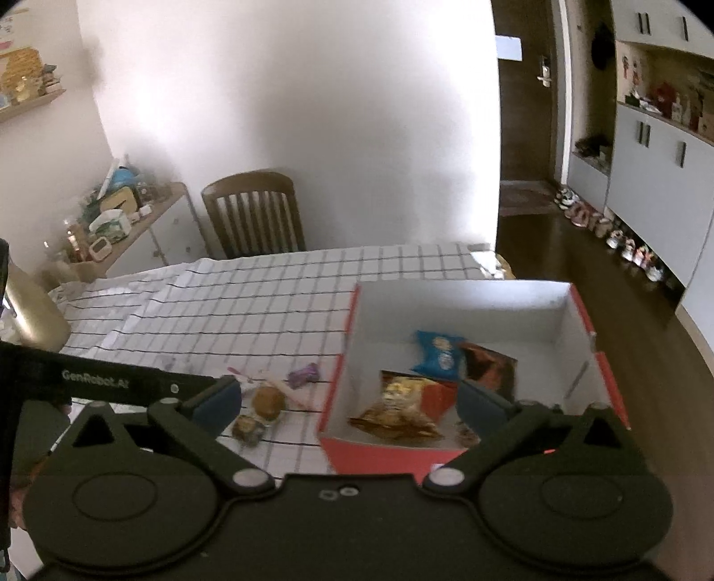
Compare the depth of the surface at (612,150) and the surface at (242,564). Which is farther?
[a] the surface at (242,564)
[b] the surface at (612,150)
[b]
From where this photo was taken, how far away is the surface at (580,217)?
[a] 116.1 cm
[b] 193.1 cm
[c] 69.8 cm
[d] 321.2 cm
[b]
Which lies at the greater depth: the surface at (351,18) or the surface at (603,101)?
[a] the surface at (351,18)
[b] the surface at (603,101)
[b]
